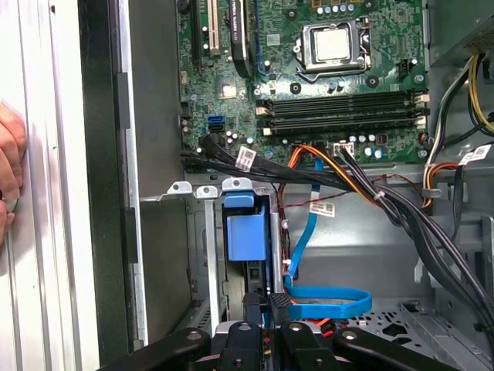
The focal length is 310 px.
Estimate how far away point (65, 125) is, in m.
0.36
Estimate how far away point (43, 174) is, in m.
0.37
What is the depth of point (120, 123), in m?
0.17
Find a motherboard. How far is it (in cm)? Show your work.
Pixel: (280, 73)
Opposite edges: (179, 82), (426, 82)
Span in pixels = 426 - 179 = 247 px
Real span: about 24.6 cm
Distance from the camera = focal length * real span / span in pixels = 310 * 24.6 / 247 = 30.9 cm
